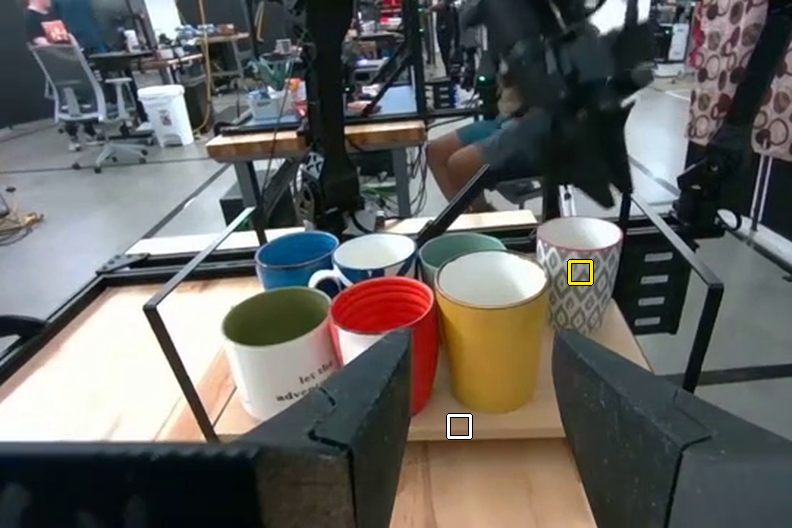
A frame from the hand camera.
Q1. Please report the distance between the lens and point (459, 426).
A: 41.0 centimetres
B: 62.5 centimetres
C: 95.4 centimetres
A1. A

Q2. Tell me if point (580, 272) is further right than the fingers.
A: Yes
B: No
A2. A

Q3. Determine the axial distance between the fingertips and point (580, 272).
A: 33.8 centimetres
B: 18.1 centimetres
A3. A

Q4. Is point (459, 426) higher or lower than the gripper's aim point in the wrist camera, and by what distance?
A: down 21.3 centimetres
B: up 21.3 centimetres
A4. A

